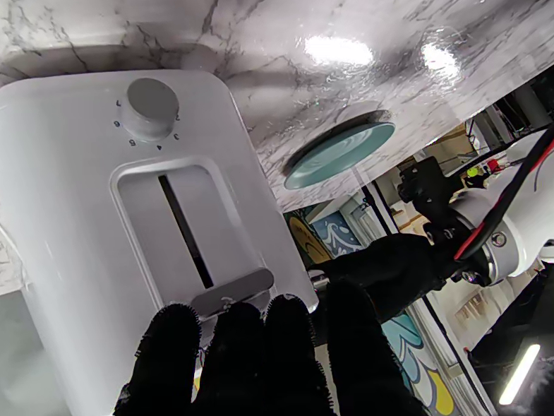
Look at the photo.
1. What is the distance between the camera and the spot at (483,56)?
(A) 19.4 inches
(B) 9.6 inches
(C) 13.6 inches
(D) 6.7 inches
(A) 19.4 inches
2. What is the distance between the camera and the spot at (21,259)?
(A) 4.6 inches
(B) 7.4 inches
(B) 7.4 inches
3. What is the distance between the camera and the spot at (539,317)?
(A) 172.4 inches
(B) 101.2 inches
(A) 172.4 inches
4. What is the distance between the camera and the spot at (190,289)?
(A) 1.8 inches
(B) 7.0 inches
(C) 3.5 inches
(B) 7.0 inches
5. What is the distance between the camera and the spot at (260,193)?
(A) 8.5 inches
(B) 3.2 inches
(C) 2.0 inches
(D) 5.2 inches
(A) 8.5 inches
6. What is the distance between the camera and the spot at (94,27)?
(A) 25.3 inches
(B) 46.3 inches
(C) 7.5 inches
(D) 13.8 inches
(C) 7.5 inches
